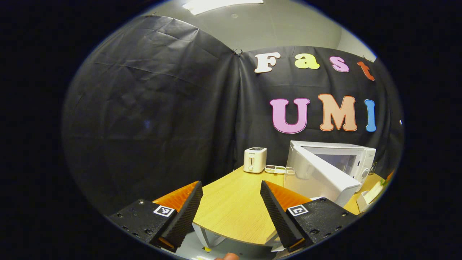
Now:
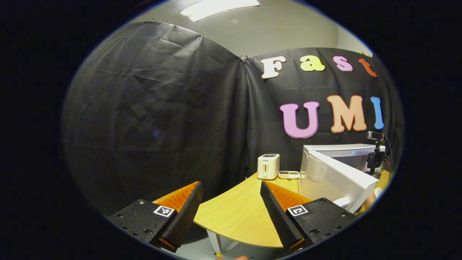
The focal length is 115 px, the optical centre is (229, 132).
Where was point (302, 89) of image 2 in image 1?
[294, 85]
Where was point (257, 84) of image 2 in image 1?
[249, 78]
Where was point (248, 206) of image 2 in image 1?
[232, 198]
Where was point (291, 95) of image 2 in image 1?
[282, 90]
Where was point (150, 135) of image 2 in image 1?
[139, 124]
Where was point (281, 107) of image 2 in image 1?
[271, 102]
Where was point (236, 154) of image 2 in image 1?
[224, 145]
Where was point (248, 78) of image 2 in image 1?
[241, 72]
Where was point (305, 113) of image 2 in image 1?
[295, 109]
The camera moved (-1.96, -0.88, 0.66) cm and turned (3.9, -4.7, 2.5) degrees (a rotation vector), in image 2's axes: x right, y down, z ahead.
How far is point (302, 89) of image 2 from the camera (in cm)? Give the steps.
Match in image 1: (294, 85)
Lens distortion: too large to triangulate
Estimated depth: about 73.2 cm
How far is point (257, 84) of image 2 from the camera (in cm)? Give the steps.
Match in image 1: (249, 78)
Lens distortion: too large to triangulate
Estimated depth: about 101.6 cm
